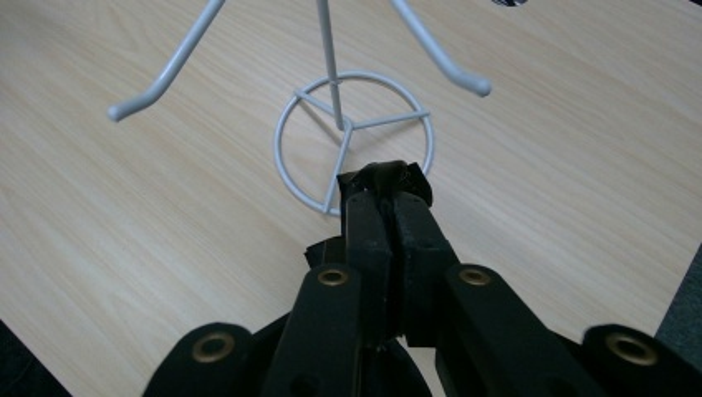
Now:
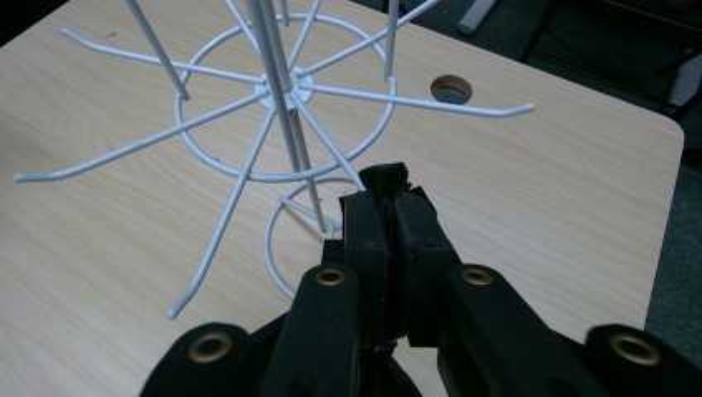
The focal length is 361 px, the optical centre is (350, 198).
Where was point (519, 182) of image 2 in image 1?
[570, 101]
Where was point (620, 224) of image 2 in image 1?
[683, 159]
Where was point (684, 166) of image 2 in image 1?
out of view
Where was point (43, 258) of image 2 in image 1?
[45, 132]
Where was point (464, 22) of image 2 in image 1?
out of view
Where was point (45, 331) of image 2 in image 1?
[47, 204]
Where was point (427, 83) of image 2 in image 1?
out of view
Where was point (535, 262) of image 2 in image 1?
[574, 190]
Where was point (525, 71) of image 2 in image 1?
out of view
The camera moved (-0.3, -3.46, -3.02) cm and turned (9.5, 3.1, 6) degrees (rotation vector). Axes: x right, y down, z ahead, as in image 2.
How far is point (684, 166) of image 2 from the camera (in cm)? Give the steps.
Same point in image 1: out of view, so can't triangulate
Estimated depth ≈ 110.7 cm
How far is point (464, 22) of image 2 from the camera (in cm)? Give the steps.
Same point in image 1: out of view, so can't triangulate
Estimated depth ≈ 131.3 cm
